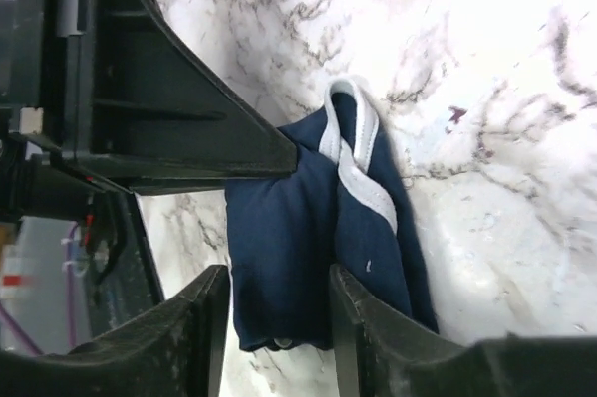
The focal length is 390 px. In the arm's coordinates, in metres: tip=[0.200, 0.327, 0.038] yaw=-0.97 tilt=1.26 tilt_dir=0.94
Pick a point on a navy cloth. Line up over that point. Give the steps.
Navy cloth: at (302, 251)
Where the gripper would land: (279, 274)
Gap right in the picture: about 0.010 m
Gap up in the picture: about 0.008 m
Picture right, in the arm's axes = (cos(yaw), sin(yaw)) = (cos(-0.97), sin(-0.97)) = (0.565, -0.825)
Picture up, in the arm's axes = (-sin(yaw), cos(yaw)) = (0.825, 0.565)
Move = gap right * picture right + gap up * picture up = 0.010 * (0.565, -0.825) + 0.008 * (0.825, 0.565) = (0.012, -0.004) m
New position = tip + move = (0.200, 0.327) + (0.012, -0.004) = (0.212, 0.323) m
Distance to move = sqrt(0.012^2 + (-0.004)^2) = 0.013 m
Lined up already (within 0.02 m)? 0.013 < 0.02, so yes
